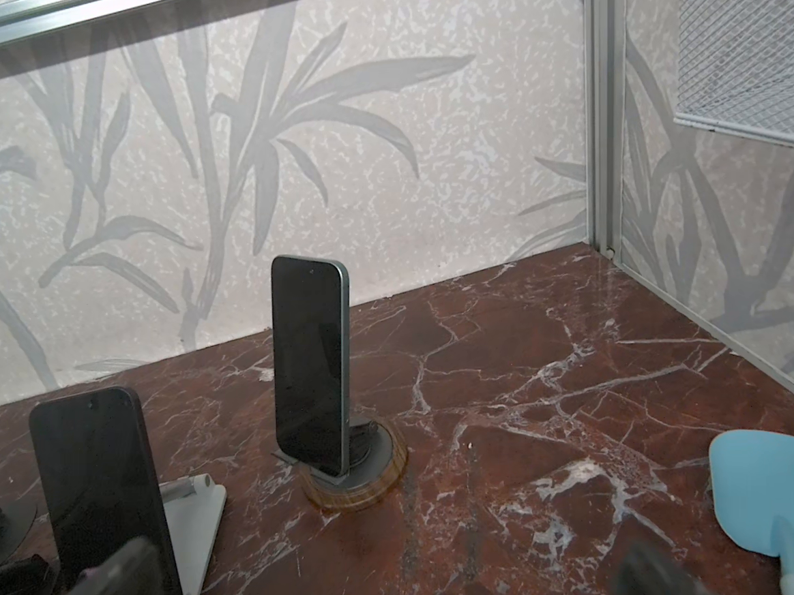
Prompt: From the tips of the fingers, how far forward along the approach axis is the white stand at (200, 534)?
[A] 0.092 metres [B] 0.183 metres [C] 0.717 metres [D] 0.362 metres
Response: [B] 0.183 metres

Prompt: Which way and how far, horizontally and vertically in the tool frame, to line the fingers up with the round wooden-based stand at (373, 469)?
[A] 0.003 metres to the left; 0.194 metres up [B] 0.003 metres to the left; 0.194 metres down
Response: [B] 0.003 metres to the left; 0.194 metres down

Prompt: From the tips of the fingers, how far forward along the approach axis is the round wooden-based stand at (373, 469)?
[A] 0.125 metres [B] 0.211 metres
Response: [B] 0.211 metres

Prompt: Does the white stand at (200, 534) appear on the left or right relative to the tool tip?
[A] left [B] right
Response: [A] left

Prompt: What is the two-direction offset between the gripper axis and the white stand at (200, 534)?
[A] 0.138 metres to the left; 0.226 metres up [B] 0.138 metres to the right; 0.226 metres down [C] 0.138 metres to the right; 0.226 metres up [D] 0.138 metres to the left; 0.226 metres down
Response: [D] 0.138 metres to the left; 0.226 metres down

